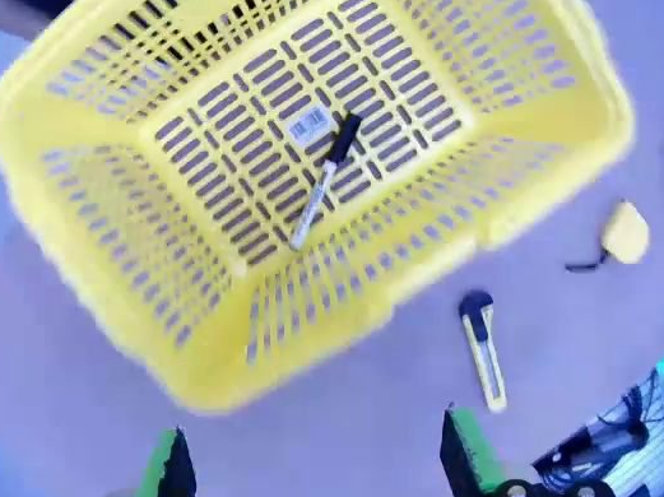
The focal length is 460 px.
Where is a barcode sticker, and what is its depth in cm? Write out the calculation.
Position in the image: (310, 125)
Opposite edges: (292, 136), (329, 113)
Apparent size = sqrt((329 - 292)^2 + (136 - 113)^2) = 44 px
Actual size ≈ 4.0 cm
Distance = focal length * actual size / apparent size = 460 * 4.0 / 44 = 41.8 cm
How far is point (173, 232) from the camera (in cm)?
37.6
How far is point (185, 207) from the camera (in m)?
0.421
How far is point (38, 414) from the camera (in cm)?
50.7
